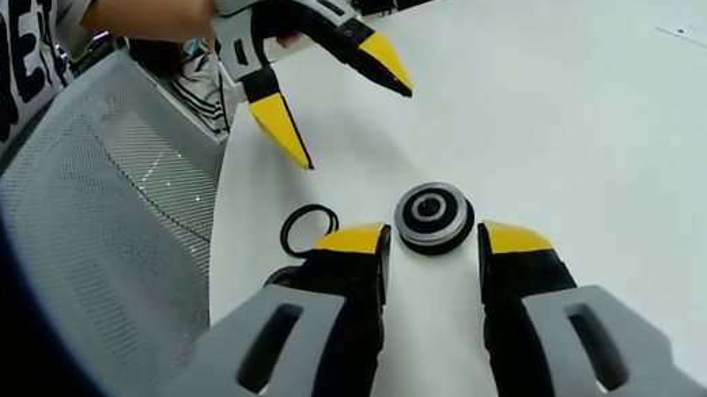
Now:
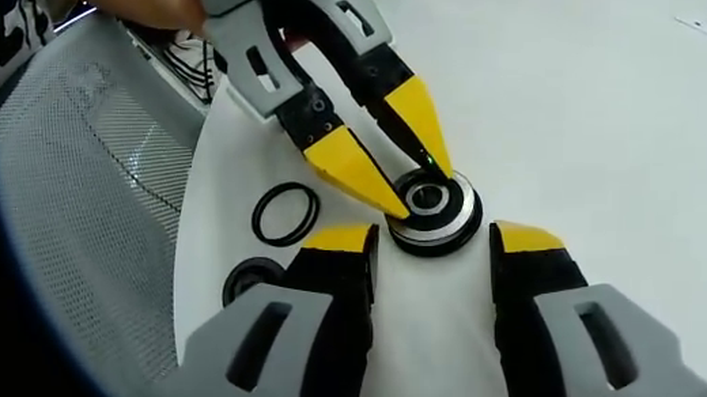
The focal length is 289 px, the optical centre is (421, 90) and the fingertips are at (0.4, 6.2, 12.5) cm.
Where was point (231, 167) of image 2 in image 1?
[256, 191]
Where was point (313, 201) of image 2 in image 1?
[333, 219]
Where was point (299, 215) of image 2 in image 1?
[322, 231]
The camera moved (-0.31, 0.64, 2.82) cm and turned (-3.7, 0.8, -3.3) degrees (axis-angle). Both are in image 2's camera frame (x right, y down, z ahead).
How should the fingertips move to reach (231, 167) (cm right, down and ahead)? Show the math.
In image 1: (256, 191)
Lens distortion: too large to triangulate
Depth by eye ≈ 18.1 cm
Right of the camera ≈ -14.6 cm
Down from the camera ≈ 6.0 cm
From the fingertips = (right, down, depth) − fingertips = (-14.6, 6.0, 18.1) − (0.4, 6.2, 12.5) = (-15.0, -0.2, 5.6) cm
Would the fingertips close on that exact spot? no
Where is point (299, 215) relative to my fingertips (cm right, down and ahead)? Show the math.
In image 1: (322, 231)
Lens distortion: too large to triangulate
Depth by eye ≈ 14.1 cm
Right of the camera ≈ -6.8 cm
Down from the camera ≈ 7.1 cm
From the fingertips = (right, down, depth) − fingertips = (-6.8, 7.1, 14.1) − (0.4, 6.2, 12.5) = (-7.2, 0.9, 1.6) cm
Would the fingertips close on that exact spot? no
